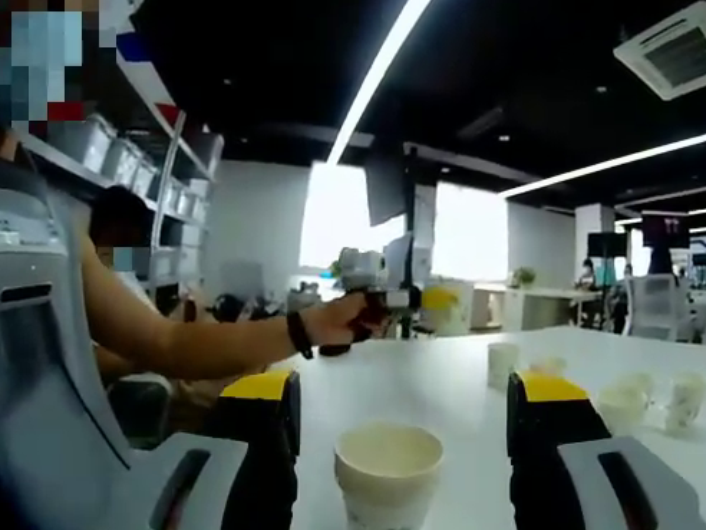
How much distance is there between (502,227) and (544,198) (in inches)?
45.35

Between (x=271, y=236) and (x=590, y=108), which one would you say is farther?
(x=271, y=236)

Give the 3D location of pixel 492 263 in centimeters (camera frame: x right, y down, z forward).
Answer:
(279.8, 0.3, 566.8)

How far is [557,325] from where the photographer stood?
374.9 centimetres

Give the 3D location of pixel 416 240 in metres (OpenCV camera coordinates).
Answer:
(1.164, -0.444, 5.460)

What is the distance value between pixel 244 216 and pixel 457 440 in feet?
17.050

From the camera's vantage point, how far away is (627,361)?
523mm

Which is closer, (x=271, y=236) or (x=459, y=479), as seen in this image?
(x=459, y=479)

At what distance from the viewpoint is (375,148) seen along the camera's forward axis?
1.258 meters

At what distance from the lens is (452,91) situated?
8.823 ft

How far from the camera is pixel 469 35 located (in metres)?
1.783

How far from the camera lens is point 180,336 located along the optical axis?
0.429 m

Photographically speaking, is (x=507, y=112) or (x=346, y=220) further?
(x=346, y=220)

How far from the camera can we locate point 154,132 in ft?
5.880

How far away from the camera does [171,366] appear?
41.3cm

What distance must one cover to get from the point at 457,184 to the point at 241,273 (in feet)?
14.756

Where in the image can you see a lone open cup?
(388, 479)

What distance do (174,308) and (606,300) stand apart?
16.776 feet
